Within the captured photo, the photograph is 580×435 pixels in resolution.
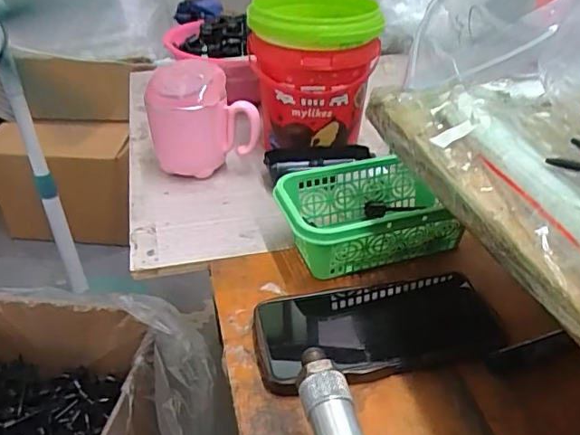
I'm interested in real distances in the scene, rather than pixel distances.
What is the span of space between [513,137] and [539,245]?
8.6cm

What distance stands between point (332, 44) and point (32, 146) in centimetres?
83.0

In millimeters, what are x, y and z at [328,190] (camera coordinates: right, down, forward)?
(34, -23, 460)

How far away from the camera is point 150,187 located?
0.546m

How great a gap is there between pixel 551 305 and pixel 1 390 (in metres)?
0.827

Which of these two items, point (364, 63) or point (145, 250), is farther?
point (364, 63)

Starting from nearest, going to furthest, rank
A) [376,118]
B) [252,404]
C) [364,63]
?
[252,404]
[376,118]
[364,63]

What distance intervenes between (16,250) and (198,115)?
1.378 m

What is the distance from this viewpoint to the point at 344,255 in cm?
40.3

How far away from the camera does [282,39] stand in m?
0.504

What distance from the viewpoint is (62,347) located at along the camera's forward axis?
830 millimetres

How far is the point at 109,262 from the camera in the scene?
5.462 ft

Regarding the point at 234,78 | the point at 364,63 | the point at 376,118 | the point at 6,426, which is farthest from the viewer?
the point at 6,426

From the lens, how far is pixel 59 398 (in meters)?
0.797

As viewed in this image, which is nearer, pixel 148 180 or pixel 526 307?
pixel 526 307

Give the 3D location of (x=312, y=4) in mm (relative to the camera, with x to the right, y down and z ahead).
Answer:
(25, -233, 590)

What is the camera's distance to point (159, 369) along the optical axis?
24.53 inches

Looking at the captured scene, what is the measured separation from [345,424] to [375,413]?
9.5 centimetres

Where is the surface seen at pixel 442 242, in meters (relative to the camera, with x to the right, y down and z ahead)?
(0.126, 0.021, 0.430)

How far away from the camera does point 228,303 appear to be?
39.9 centimetres

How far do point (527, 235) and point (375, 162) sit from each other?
0.240 meters

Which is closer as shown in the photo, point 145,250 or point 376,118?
point 376,118

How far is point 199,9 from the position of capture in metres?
0.833
